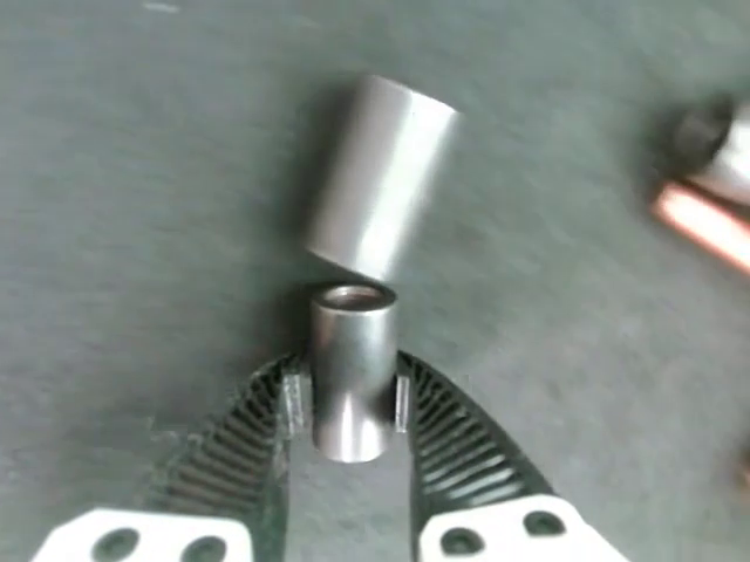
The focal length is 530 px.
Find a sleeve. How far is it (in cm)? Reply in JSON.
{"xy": [353, 345], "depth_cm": 11.3}
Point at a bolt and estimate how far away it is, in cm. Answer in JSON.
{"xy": [704, 223], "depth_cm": 13.1}
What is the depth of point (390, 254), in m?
0.114
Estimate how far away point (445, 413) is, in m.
0.106
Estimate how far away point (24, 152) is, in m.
0.110
